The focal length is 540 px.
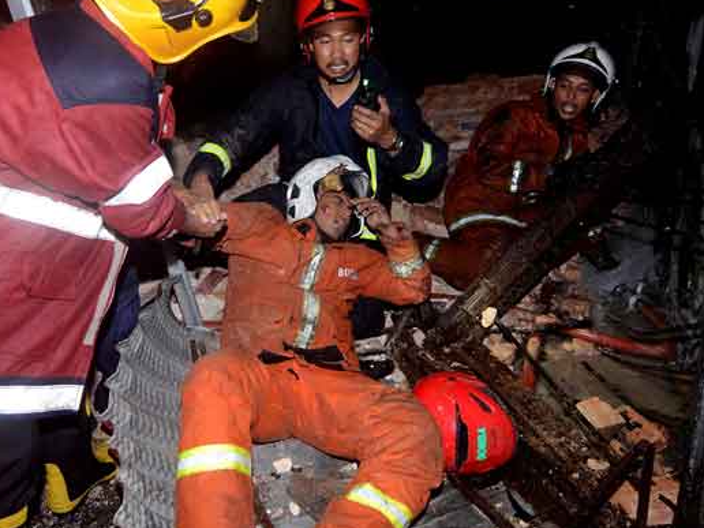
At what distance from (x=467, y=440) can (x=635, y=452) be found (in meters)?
0.85

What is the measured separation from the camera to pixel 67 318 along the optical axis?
2.33 meters

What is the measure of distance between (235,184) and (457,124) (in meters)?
2.35

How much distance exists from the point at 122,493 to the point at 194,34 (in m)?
2.01

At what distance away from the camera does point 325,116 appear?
14.1 ft

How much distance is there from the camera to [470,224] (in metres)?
4.71

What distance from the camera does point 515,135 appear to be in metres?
4.83

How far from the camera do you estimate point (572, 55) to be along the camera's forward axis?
4.76 m

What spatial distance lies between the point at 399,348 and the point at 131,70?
8.50ft

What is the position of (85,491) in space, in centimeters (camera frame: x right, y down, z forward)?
(-163, 139, 317)

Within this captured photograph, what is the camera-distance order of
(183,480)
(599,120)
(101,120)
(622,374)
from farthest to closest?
(599,120) → (622,374) → (183,480) → (101,120)

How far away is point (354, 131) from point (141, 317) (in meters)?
2.13

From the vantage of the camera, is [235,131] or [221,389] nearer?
[221,389]

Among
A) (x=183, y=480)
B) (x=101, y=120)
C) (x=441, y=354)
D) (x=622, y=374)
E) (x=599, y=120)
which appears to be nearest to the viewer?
(x=101, y=120)

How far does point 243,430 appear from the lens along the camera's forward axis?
2582 mm

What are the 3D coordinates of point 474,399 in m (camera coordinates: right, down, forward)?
(0.69, 0.76, 3.04)

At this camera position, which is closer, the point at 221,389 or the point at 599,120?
the point at 221,389

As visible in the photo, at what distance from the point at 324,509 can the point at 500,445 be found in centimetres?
100

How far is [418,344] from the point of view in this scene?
161 inches

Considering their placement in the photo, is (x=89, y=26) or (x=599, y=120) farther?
(x=599, y=120)

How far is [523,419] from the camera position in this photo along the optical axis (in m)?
3.04

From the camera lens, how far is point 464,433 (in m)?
2.90

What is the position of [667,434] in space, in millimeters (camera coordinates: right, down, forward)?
(2020, 1094, 3502)
